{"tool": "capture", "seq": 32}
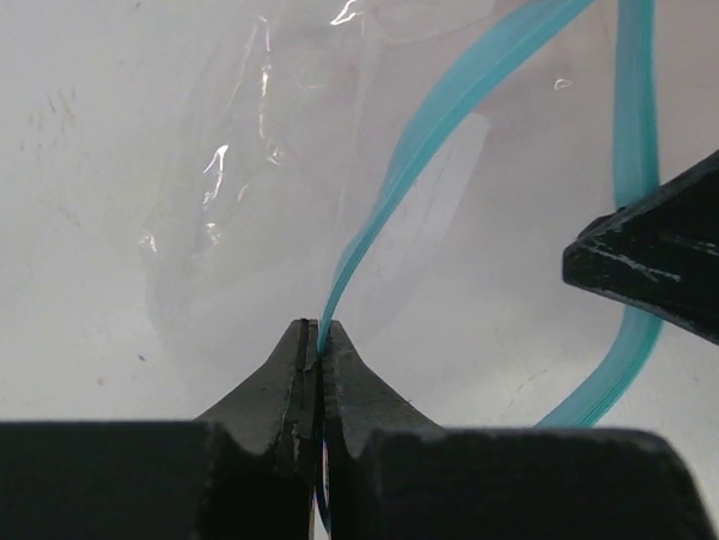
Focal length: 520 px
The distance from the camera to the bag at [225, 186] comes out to 35 cm.
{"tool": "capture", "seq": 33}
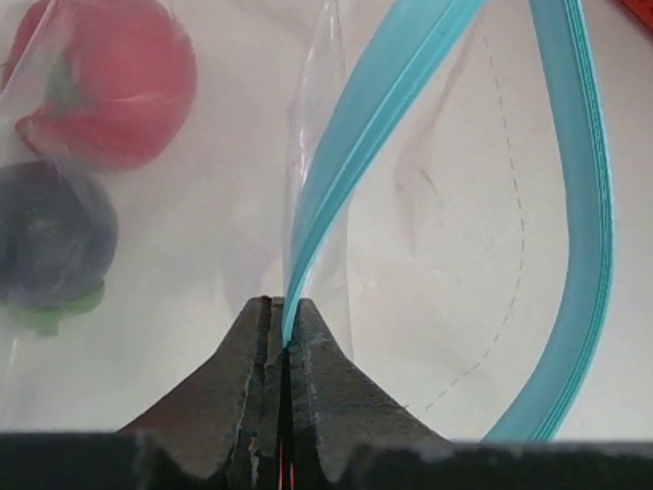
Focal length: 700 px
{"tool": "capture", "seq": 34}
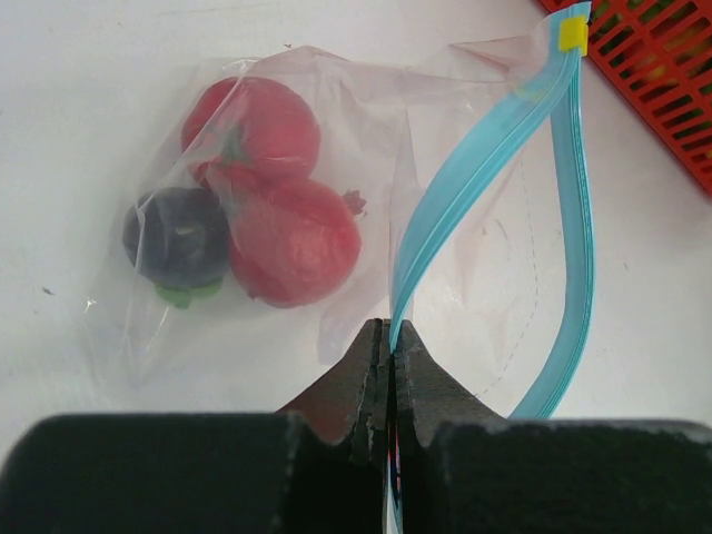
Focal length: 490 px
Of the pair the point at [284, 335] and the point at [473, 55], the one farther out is the point at [473, 55].
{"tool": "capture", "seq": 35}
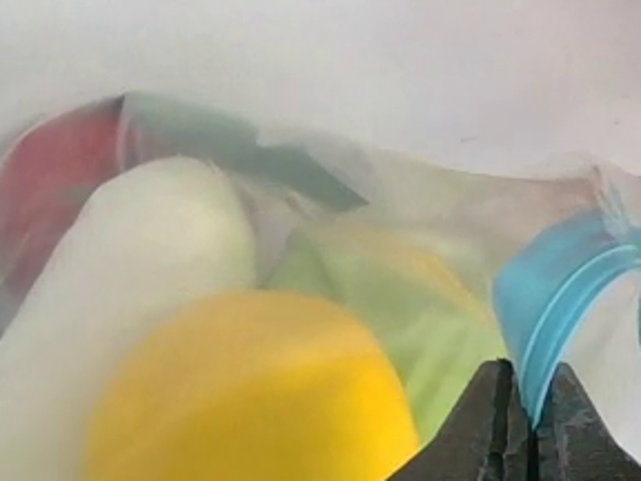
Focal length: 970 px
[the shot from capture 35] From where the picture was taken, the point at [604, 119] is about 47 cm away.
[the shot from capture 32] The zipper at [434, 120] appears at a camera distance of 32 cm.
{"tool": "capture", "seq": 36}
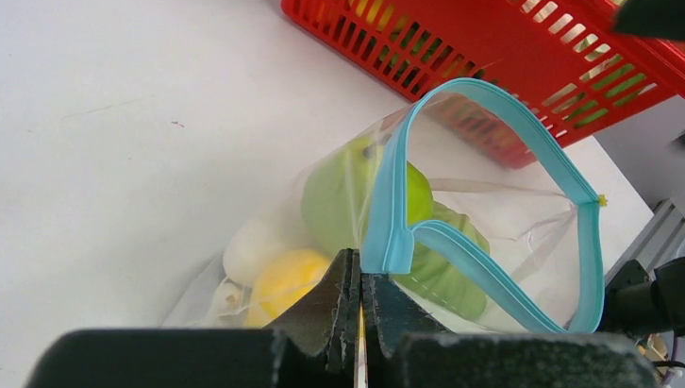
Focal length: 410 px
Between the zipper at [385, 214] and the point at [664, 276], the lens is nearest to the zipper at [385, 214].
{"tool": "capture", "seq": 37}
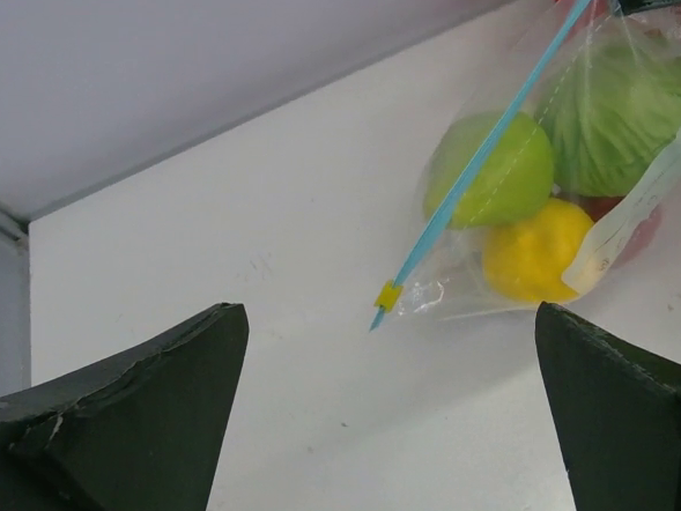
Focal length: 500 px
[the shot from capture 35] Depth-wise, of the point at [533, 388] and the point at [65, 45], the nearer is the point at [533, 388].
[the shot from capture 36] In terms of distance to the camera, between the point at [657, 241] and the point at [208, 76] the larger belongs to the point at [657, 241].
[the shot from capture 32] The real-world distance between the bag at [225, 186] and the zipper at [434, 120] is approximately 14 cm.
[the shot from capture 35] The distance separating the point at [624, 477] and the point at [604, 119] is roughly 40 cm.
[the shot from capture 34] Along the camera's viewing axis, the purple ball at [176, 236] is 31 cm out.
